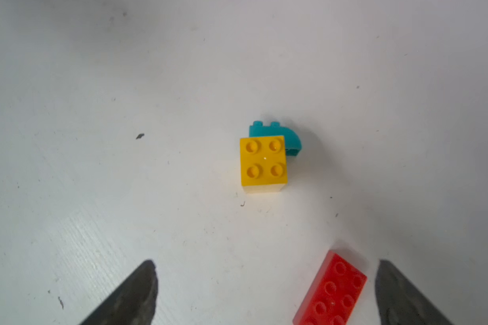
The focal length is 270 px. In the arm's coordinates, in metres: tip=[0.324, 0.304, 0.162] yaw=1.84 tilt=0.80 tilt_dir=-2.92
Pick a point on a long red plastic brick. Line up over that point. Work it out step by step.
Long red plastic brick: at (321, 317)
Spot straight below the gripper: (254, 244)
Gap right in the image ≈ 0.053 m
Gap up in the image ≈ -0.049 m
Image right, in the arm's axes = (cos(yaw), sin(yaw)) = (cos(1.84), sin(1.84)) = (-0.266, 0.964)
Image up, in the arm's axes = (-sin(yaw), cos(yaw)) = (-0.964, -0.266)
Move = gap right × image right + gap up × image up = 0.053 × (-0.266, 0.964) + (-0.049) × (-0.964, -0.266) = (0.033, 0.064) m
New position = tip + move = (0.324, 0.304) + (0.033, 0.064) = (0.357, 0.368) m
Distance to move = √(0.033² + 0.064²) = 0.072 m
Lined up already (within 0.02 m)? 0.072 ≥ 0.02, so no
